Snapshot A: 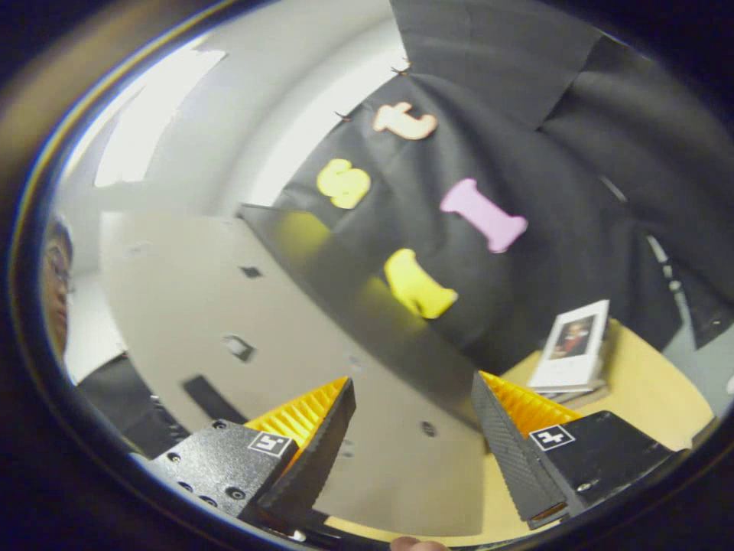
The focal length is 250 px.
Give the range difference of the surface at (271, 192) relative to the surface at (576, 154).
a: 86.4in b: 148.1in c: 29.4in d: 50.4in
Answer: c
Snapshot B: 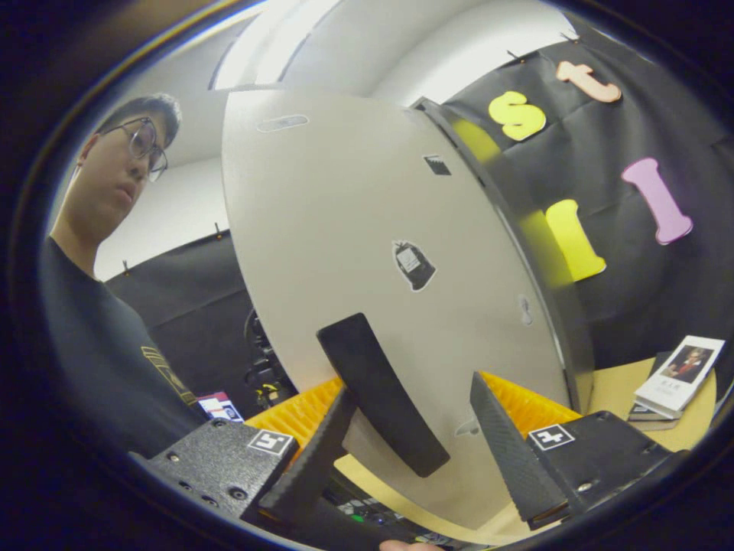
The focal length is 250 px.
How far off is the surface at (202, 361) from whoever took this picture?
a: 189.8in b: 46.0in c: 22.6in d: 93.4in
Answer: b
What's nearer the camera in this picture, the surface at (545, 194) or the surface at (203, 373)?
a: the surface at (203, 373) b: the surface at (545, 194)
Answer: b
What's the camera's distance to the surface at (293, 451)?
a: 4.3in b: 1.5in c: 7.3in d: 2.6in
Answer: d
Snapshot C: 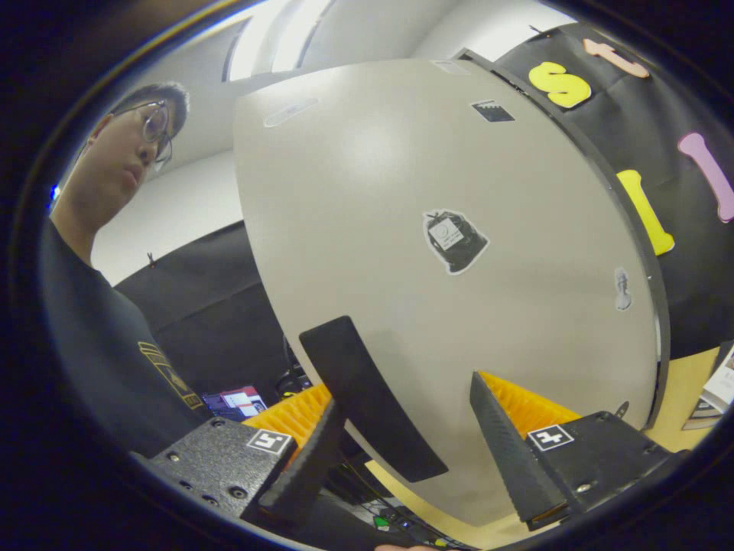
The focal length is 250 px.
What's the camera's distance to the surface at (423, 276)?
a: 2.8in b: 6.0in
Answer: b
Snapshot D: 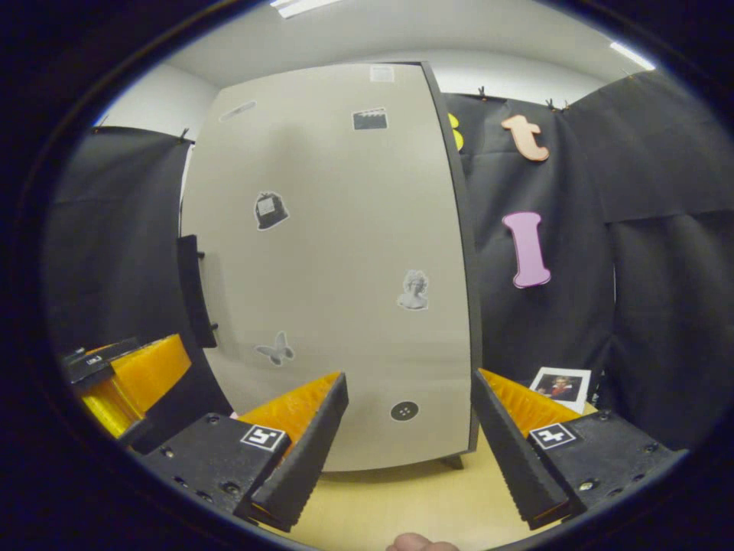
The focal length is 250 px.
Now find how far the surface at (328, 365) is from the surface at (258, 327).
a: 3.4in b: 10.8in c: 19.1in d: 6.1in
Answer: a
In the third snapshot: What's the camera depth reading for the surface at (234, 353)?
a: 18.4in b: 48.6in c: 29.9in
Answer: b
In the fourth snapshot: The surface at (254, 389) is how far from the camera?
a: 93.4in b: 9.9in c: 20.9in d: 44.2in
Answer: b
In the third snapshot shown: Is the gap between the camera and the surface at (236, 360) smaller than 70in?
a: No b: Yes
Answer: b
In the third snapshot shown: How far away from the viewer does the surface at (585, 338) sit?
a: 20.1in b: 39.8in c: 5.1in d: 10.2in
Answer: c
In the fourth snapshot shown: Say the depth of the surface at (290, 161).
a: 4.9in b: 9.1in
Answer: b
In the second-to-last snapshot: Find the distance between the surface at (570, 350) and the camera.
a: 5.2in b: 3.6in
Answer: a
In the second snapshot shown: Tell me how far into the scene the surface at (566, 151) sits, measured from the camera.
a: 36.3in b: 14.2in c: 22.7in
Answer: c
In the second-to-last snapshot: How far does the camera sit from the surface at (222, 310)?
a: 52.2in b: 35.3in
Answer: a
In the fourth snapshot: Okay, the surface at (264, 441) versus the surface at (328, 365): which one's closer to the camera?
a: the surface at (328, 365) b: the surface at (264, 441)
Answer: b
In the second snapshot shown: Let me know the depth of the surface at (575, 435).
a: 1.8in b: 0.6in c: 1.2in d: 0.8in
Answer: a
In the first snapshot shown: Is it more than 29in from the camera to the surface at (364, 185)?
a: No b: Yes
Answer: b
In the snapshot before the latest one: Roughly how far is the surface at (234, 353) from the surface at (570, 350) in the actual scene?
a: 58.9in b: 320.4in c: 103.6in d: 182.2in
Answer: a
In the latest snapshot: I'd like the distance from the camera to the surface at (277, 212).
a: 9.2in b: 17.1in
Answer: a
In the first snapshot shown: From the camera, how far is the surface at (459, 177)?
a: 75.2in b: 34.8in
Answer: b
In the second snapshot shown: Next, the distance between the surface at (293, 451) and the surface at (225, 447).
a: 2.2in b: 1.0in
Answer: b
